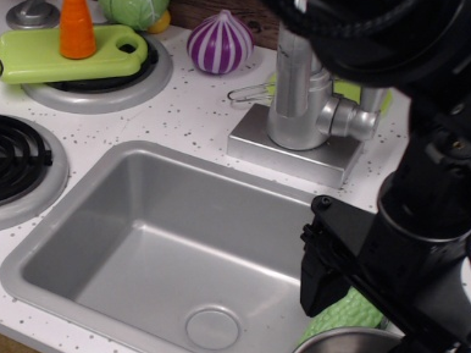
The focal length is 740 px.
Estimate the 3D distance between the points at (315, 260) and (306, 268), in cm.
1.0
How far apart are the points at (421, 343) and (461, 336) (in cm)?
1.9
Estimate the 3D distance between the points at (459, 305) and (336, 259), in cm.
6.2
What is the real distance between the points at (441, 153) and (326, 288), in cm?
12.7
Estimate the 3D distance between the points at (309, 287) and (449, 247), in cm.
8.2
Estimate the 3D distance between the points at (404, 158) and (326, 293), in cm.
11.5
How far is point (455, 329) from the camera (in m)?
0.32
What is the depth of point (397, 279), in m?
0.33
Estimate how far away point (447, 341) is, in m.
0.33
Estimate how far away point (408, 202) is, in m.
0.30
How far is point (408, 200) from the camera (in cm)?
30.1
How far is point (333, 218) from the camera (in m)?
0.36
